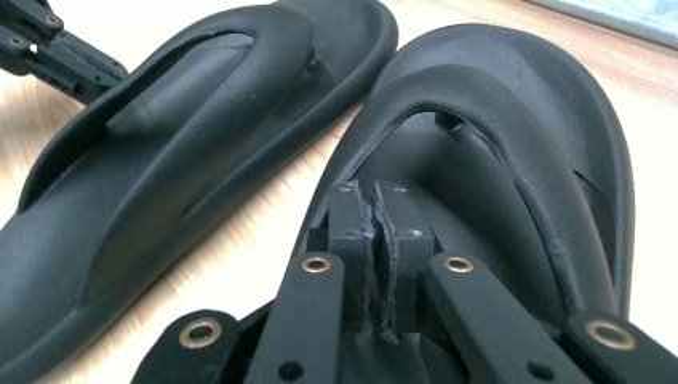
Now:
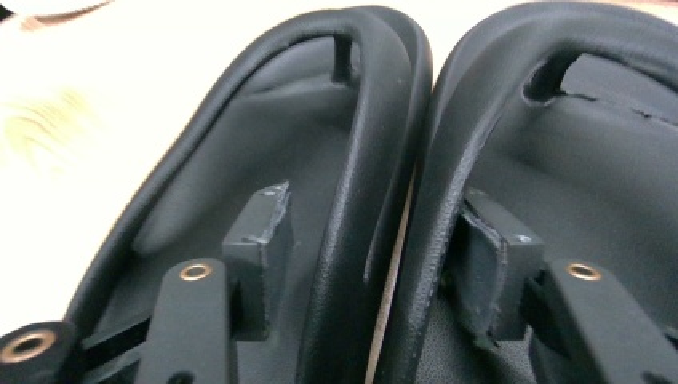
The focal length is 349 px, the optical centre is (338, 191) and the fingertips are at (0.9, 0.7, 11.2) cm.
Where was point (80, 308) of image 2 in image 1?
[58, 266]
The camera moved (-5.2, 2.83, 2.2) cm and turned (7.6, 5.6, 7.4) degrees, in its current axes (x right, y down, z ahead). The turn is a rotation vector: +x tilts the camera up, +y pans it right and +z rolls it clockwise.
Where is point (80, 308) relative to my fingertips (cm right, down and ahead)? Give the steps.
Same point in image 1: (58, 266)
Lens distortion: small
With the camera's turn undone = (58, 266) rotated by (-7.6, -5.6, -7.4) degrees = (-2, 369)
Shift in x = -2 - 80 = -82 px
Pixels from centre = -2 - 338 = -340 px
Depth = (focal length * move right - pixels from centre * move ahead) / shift = (349 * (-5.2) - (-340) * 2.2) / (-82) = (-1814.8 - (-748)) / (-82) = -1066.8 / (-82) = 13.0 cm
Right of the camera = (x - centre x) * depth / focal length = (80 - 338) * 13.0 / 349 = -9.6 cm
Down from the camera = (y - centre y) * depth / focal length = (308 - 191) * 13.0 / 349 = 4.4 cm
From the fingertips = (right, down, depth) - fingertips = (-9.6, 4.4, 13.0) - (0.9, 0.7, 11.2) = (-10.5, 3.7, 1.8) cm
Would the fingertips close on that exact spot? no
